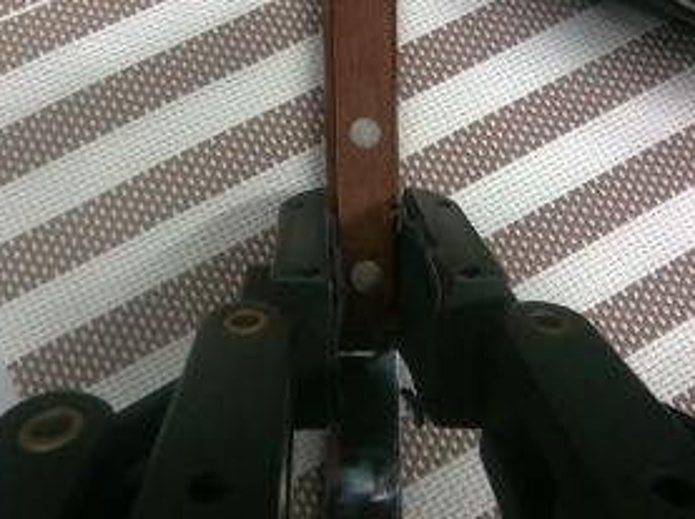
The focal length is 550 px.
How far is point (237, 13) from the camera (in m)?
0.121
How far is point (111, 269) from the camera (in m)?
0.111
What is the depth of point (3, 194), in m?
0.113
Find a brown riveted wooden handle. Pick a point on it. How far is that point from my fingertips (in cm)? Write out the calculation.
Where the fingertips would meet: at (360, 254), depth ≈ 11.4 cm
Brown riveted wooden handle: at (355, 104), depth ≈ 9.7 cm
Forward = object depth - fingertip depth = 9.7 - 11.4 = -1.7 cm
Right of the fingertips ≈ -0.2 cm
Down from the fingertips ≈ -2.8 cm
Straight-line distance = √(forward² + right² + down²) = √((-1.7)² + (-0.2)² + (-2.8)²) = 3.3 cm
